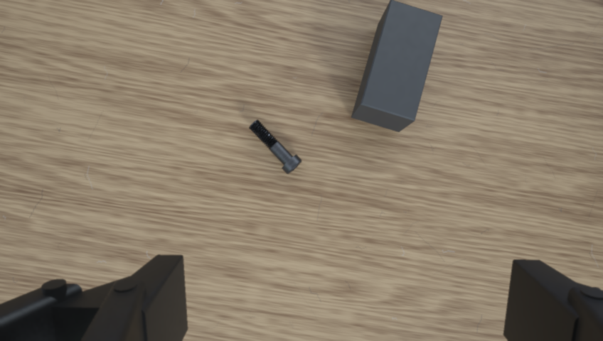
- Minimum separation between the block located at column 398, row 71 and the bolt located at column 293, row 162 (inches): 2
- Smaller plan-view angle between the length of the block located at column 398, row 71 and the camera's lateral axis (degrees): 73
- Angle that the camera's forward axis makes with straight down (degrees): 7
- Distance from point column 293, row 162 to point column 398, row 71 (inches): 4
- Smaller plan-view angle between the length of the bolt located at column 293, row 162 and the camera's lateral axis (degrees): 47
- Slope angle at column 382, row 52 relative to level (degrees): 0
